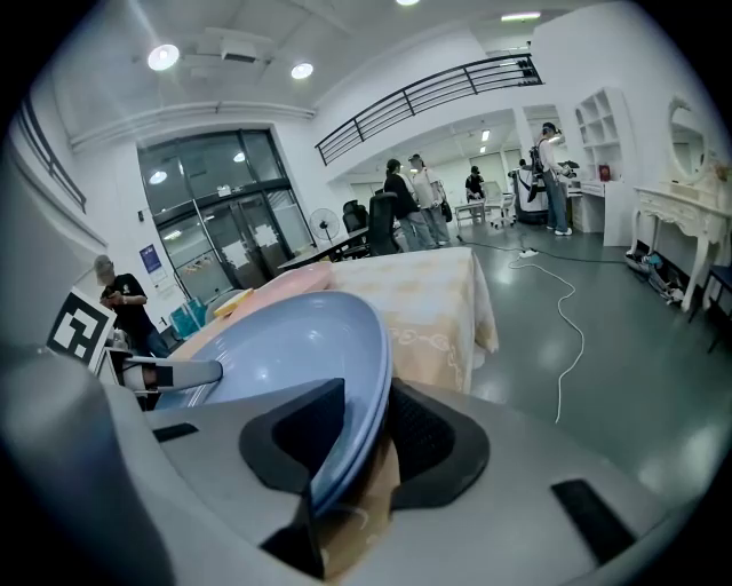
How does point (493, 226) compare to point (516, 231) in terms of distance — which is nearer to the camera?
point (516, 231)

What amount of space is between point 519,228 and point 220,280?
5812mm

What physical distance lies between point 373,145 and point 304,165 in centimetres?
205.3

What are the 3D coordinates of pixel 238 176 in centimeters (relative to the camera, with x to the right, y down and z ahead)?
(-313.5, -287.1, 311.5)

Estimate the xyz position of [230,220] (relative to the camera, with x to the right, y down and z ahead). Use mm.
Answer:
(-3047, -1665, 3062)

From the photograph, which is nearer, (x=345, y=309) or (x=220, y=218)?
(x=345, y=309)

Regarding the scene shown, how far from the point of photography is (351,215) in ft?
7.790

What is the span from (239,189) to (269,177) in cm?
106.3

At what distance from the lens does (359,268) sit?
1.250ft

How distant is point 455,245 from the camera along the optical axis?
8.490 feet

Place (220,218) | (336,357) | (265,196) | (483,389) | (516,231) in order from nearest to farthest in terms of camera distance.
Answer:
(336,357) < (483,389) < (516,231) < (220,218) < (265,196)

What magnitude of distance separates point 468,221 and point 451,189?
323.0 cm

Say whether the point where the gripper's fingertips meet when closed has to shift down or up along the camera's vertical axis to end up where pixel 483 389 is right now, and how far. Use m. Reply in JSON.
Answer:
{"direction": "down", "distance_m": 0.414}

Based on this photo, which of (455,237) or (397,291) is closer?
(397,291)

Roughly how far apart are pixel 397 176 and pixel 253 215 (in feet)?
11.281

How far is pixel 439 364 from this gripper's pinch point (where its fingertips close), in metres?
0.063

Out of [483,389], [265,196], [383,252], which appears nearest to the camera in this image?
[483,389]

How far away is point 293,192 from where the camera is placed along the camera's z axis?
4313mm

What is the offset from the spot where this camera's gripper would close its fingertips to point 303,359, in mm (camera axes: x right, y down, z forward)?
(-49, 3, 33)

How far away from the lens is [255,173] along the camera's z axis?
339.6 cm

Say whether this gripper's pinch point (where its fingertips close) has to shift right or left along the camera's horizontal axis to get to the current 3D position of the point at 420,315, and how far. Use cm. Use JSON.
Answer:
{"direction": "right", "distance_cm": 6.0}

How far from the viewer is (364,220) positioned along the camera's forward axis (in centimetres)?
254.2

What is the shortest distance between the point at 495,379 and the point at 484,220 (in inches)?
158.24

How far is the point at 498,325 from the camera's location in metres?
0.998

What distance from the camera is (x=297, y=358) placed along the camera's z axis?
0.141 metres

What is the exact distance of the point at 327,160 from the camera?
4.486 meters

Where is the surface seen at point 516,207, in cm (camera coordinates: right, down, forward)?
(285.8, -169.4, 252.1)
